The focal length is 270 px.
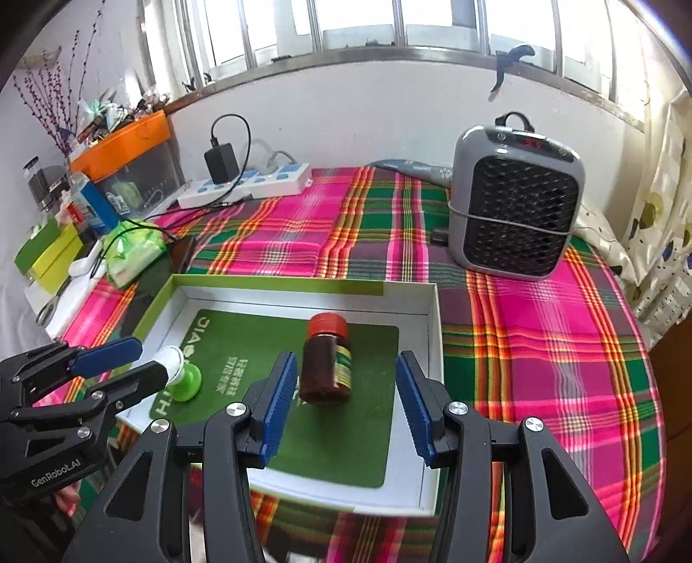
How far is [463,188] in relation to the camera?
0.18 m

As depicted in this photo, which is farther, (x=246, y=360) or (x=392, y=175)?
(x=392, y=175)

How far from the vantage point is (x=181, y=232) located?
0.36m

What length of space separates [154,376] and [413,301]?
18.0 cm

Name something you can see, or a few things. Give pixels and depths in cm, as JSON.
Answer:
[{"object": "red-capped brown bottle", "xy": [326, 368], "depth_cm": 14.9}]

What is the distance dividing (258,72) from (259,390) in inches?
20.83

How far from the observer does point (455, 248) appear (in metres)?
0.22

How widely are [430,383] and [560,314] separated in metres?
0.19

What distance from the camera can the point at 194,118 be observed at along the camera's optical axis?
1.422ft

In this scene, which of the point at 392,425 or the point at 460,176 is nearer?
the point at 392,425

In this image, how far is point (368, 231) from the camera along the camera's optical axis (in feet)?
0.97

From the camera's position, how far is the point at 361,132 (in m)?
0.41

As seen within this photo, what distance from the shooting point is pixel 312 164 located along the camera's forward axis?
0.47 meters

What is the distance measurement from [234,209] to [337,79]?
0.924ft

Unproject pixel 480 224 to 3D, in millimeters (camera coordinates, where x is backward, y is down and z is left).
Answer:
(-189, -52, -109)

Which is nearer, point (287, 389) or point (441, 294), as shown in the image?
point (287, 389)

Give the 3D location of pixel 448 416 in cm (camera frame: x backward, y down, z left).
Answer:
(-7.4, 4.0, -3.3)

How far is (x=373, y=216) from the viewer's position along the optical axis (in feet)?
1.04
